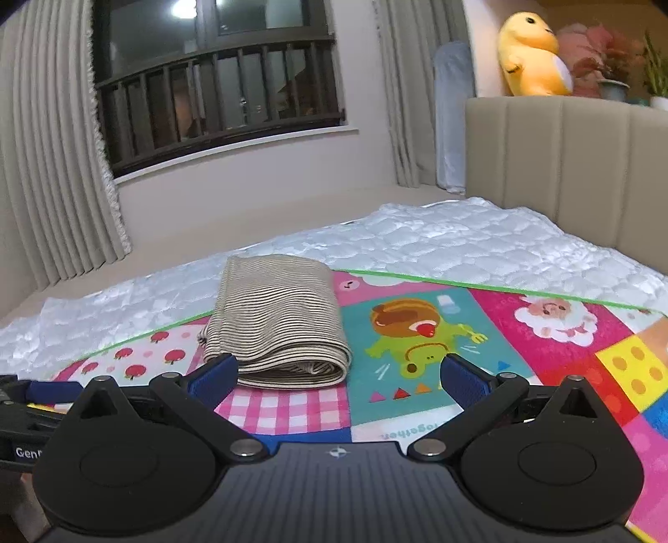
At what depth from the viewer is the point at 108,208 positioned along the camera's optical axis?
1140mm

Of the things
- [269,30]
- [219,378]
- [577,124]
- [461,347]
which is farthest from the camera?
[269,30]

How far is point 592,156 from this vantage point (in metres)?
0.473

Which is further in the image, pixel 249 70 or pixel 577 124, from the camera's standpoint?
pixel 249 70

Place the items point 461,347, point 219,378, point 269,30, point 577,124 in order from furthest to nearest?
point 269,30
point 577,124
point 461,347
point 219,378

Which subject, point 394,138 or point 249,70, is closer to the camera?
point 249,70

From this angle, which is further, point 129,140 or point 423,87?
point 423,87

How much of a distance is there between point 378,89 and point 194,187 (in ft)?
3.580

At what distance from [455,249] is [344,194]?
1117mm

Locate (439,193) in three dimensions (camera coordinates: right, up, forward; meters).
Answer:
(0.513, 0.448, 1.488)

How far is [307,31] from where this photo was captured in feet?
4.149

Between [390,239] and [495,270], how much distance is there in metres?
0.236

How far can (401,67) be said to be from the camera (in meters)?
1.327

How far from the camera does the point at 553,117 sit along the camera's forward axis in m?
0.535

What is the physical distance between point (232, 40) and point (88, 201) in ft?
3.484

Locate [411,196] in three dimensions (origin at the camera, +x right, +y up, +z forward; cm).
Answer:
(36.0, 42.2, 147.6)

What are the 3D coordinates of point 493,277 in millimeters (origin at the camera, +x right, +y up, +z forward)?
(246, 7, 450)

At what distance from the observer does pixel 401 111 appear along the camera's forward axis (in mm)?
1456

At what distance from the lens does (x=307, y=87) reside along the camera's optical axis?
1.425 m

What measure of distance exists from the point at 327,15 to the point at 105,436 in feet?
6.246

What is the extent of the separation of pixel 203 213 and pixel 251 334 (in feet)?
4.306

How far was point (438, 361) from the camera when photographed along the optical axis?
12.31 inches

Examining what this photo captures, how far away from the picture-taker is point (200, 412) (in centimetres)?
6.7
